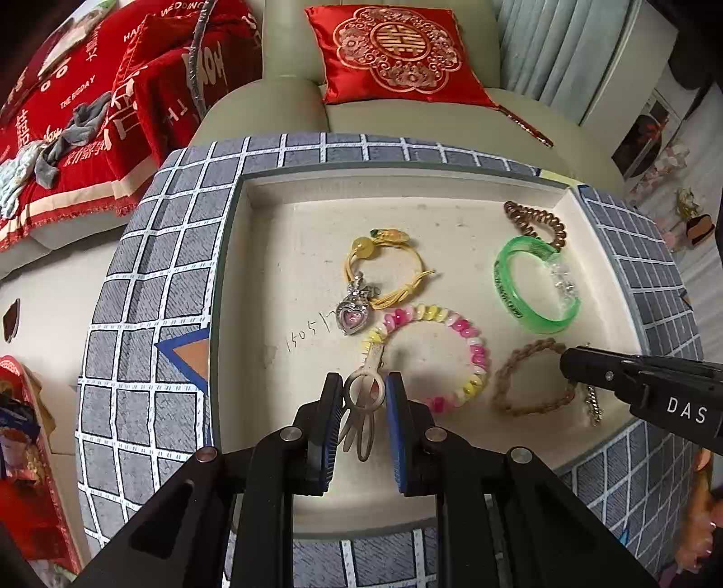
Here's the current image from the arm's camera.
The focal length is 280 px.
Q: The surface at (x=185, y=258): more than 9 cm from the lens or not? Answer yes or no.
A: yes
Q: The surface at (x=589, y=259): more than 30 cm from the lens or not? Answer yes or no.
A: no
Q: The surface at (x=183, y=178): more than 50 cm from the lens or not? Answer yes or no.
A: no
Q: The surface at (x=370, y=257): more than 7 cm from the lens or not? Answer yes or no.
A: yes
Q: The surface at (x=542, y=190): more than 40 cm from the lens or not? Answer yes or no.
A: no
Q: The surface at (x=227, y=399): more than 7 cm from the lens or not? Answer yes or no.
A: yes
